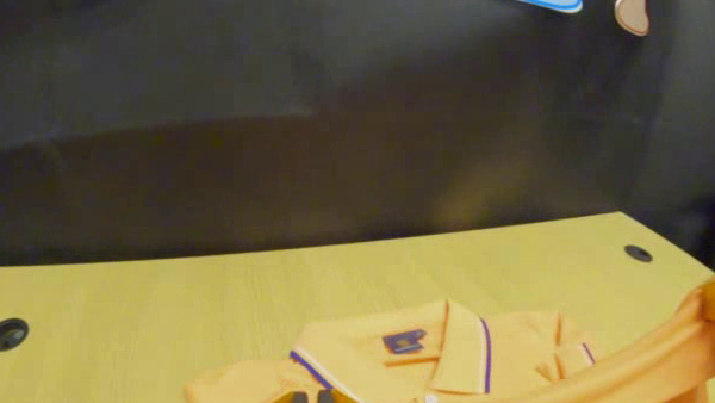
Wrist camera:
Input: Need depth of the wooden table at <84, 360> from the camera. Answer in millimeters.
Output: approximately 250 mm
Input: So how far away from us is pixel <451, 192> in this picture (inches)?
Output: approximately 19.9 in
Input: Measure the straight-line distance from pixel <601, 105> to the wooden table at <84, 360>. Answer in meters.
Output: approximately 0.777 m
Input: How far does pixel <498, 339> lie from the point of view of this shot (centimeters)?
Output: approximately 31.4 cm
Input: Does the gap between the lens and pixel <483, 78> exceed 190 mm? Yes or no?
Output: yes
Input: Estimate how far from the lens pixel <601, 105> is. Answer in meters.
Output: approximately 0.514 m
